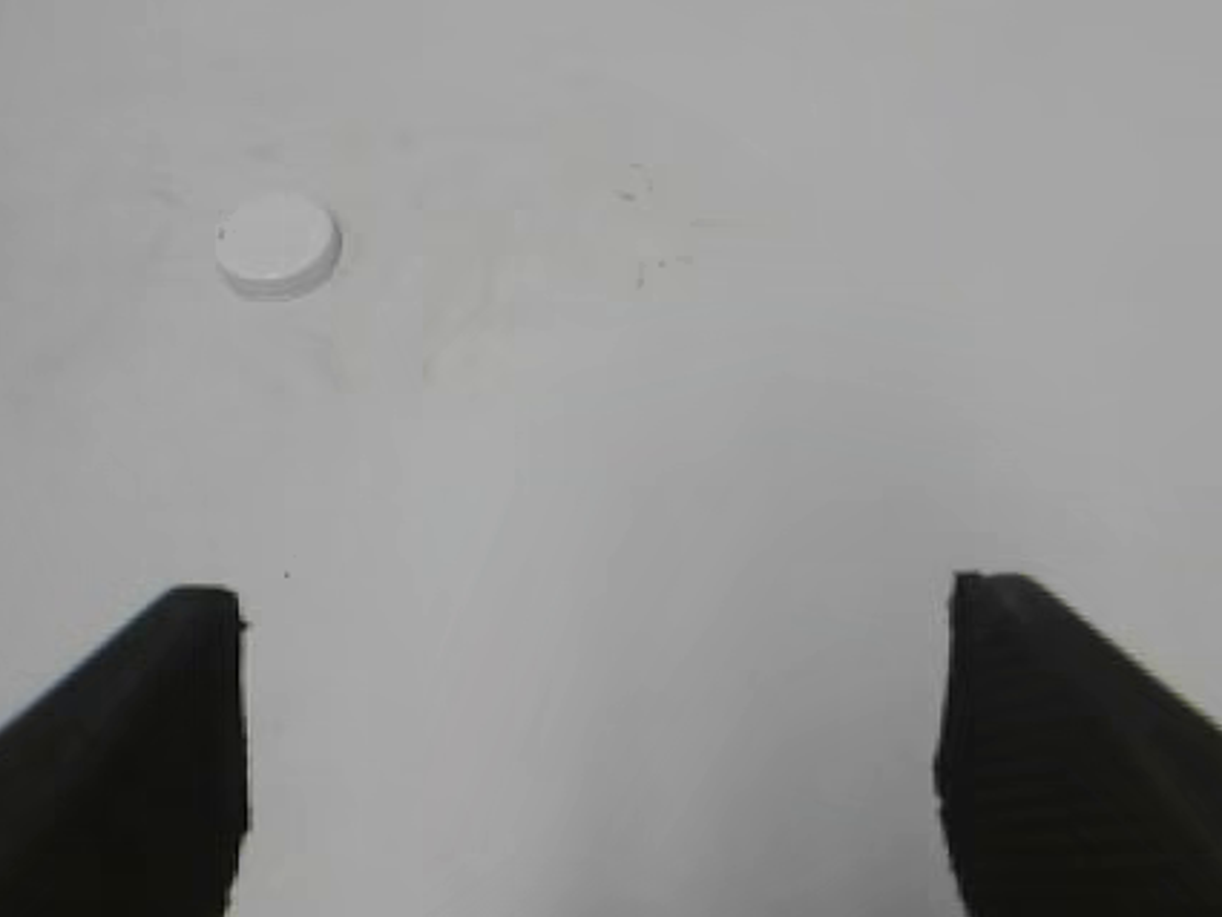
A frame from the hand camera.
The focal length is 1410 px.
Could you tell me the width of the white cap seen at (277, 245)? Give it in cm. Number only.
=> 3.9
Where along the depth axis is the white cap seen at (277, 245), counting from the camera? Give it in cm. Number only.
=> 45.4
